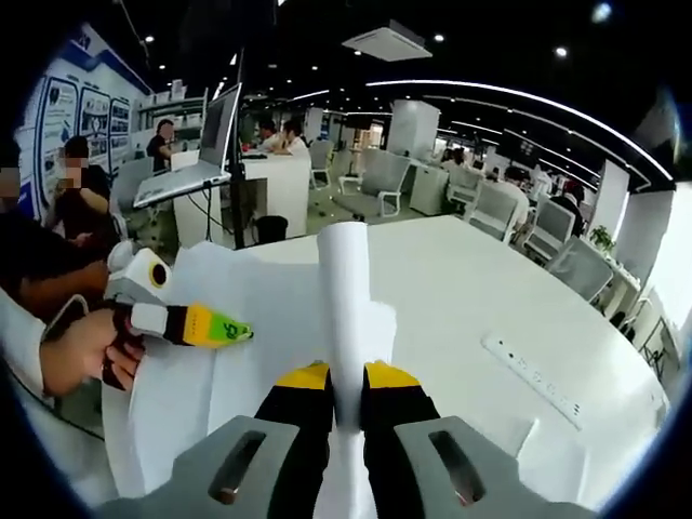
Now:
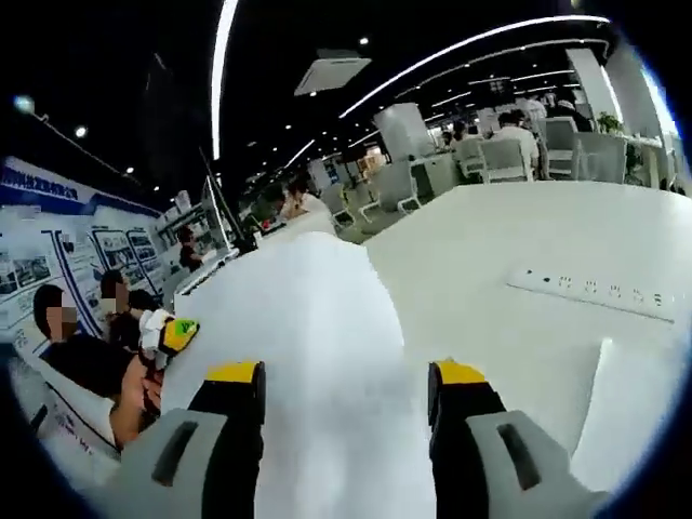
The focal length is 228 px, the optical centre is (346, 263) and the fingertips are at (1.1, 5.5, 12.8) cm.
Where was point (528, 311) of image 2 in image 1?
[492, 375]
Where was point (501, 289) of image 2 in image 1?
[474, 345]
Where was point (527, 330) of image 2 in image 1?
[489, 390]
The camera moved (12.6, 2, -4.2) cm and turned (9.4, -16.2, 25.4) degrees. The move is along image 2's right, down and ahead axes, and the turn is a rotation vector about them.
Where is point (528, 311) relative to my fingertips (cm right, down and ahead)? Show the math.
Match in image 1: (492, 375)
Lens distortion: too large to triangulate
Depth ~ 20.0 cm
Right of the camera ~ 21.3 cm
Down from the camera ~ 5.7 cm
From the fingertips = (right, down, depth) - fingertips = (21.3, 5.7, 20.0) - (1.1, 5.5, 12.8) = (20.2, 0.2, 7.2) cm
Between the fingers? no
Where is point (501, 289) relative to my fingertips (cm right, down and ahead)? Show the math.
Match in image 1: (474, 345)
Lens distortion: too large to triangulate
Depth ~ 25.8 cm
Right of the camera ~ 21.1 cm
Down from the camera ~ 3.6 cm
From the fingertips = (right, down, depth) - fingertips = (21.1, 3.6, 25.8) - (1.1, 5.5, 12.8) = (20.0, -1.9, 13.0) cm
Between the fingers? no
